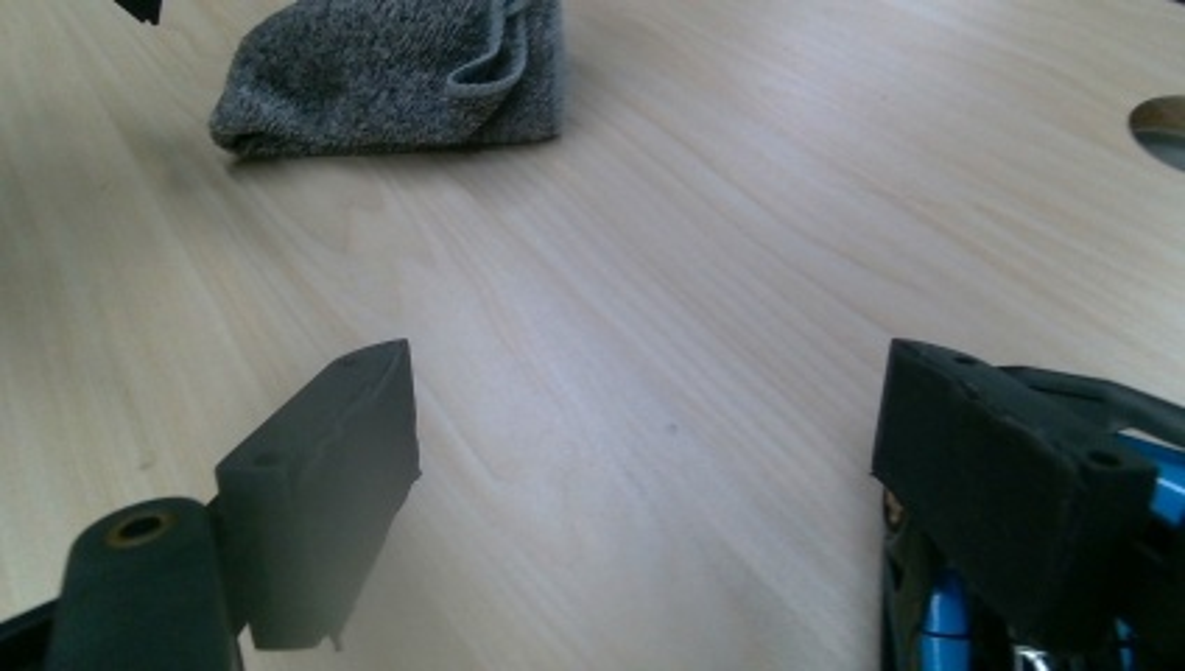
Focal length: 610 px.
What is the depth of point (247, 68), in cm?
24.4
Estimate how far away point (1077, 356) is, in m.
0.184
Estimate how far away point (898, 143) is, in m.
0.240
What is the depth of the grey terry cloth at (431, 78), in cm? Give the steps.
Real span ≈ 13.6 cm
Opposite edges: (227, 78), (560, 78)
Span in the image = 560 − 227 = 333 px
Depth = focal length × real span ÷ span in the image = 610 × 13.6 ÷ 333 = 24.9 cm
